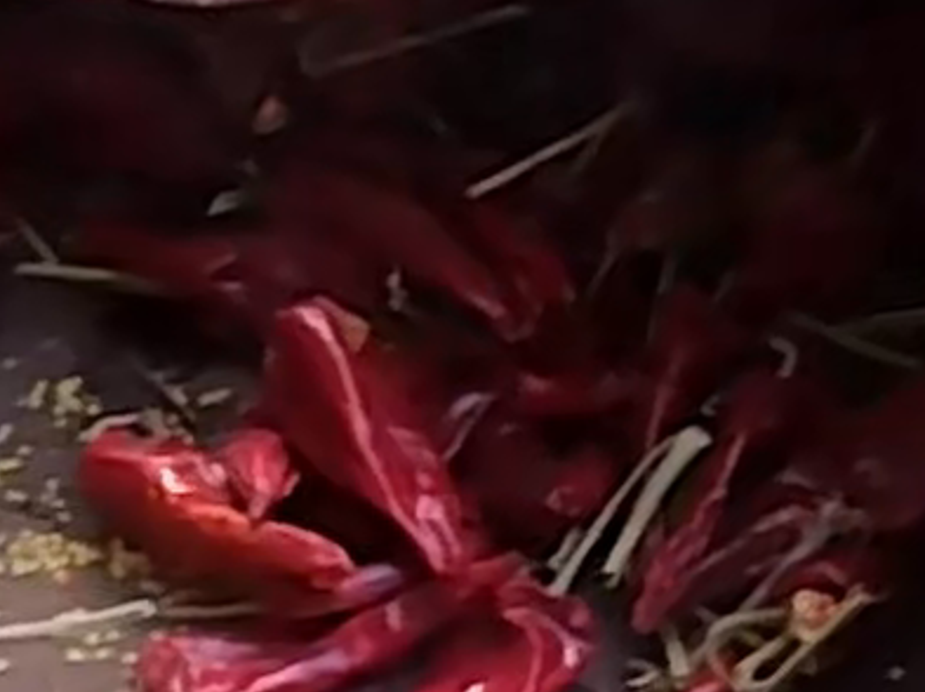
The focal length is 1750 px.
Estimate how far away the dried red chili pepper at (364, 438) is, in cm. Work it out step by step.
Opposite edges: (278, 311), (481, 563)
Physical span ~ 9.1 cm
Span in pixels = sqrt((481 - 278)**2 + (563 - 311)**2) = 324 px
Depth = focal length * physical span / span in pixels = 1750 * 9.1 / 324 = 49.2 cm
